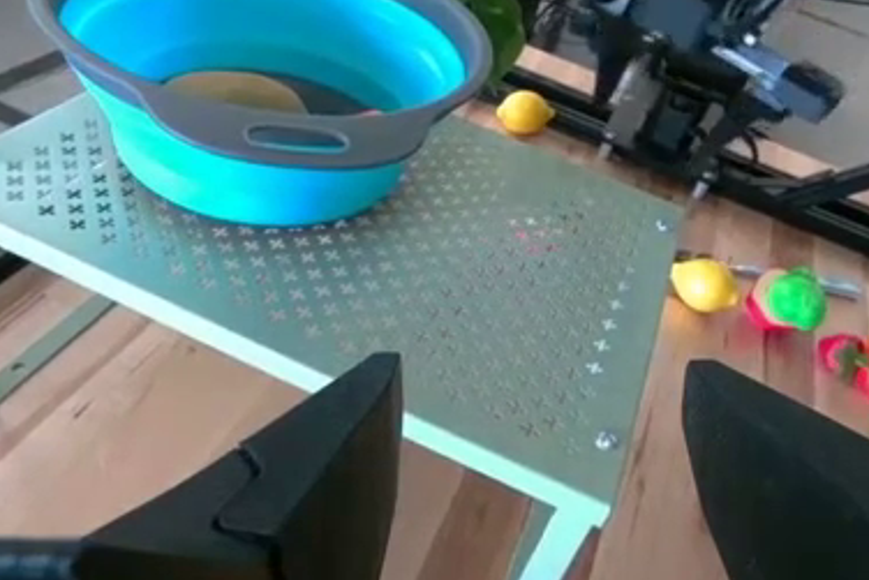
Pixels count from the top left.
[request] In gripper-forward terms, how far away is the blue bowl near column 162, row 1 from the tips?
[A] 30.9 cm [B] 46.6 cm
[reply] A
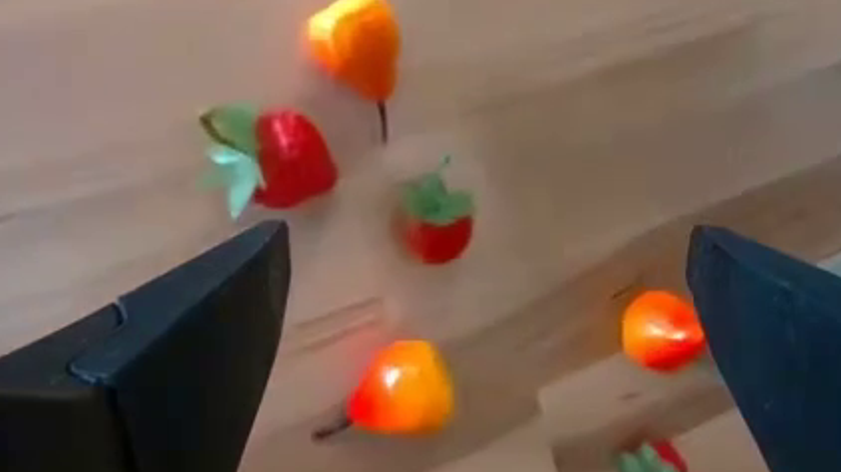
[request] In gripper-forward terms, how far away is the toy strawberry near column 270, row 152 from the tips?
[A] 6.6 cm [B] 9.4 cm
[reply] B
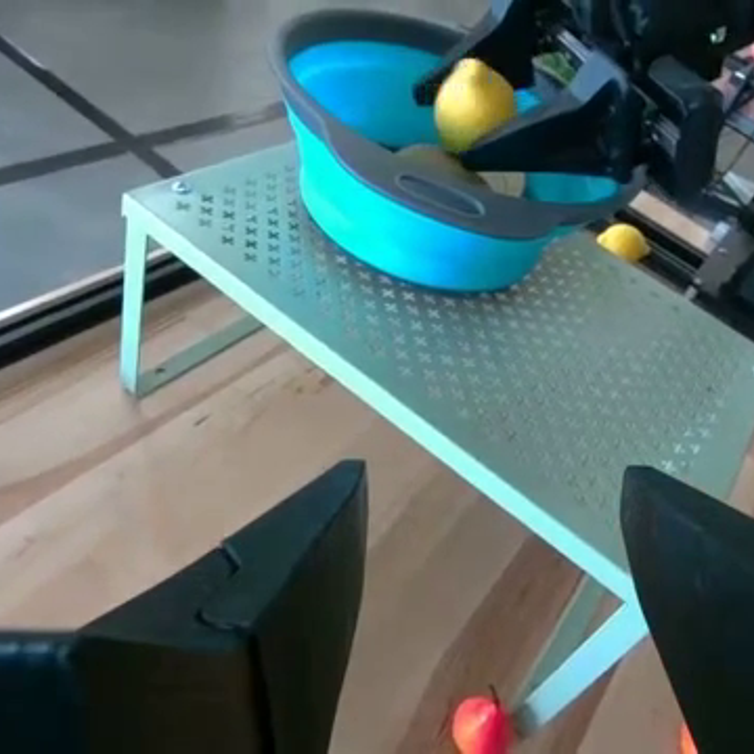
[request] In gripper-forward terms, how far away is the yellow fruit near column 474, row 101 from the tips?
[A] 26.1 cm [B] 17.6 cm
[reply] A
